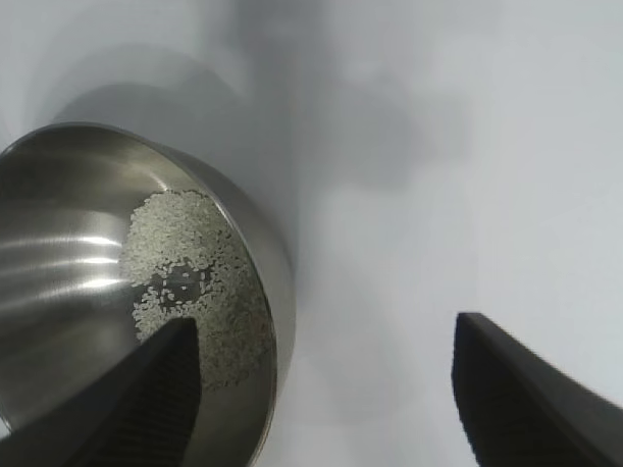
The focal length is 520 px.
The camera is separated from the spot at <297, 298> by 31.6 cm.
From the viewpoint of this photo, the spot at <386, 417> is 30.5 cm away.
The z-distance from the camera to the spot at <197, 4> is 31.4 cm.
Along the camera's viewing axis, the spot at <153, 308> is 35.0 cm out.
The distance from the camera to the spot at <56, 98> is 35.7 cm.
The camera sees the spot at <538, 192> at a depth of 26.4 cm.
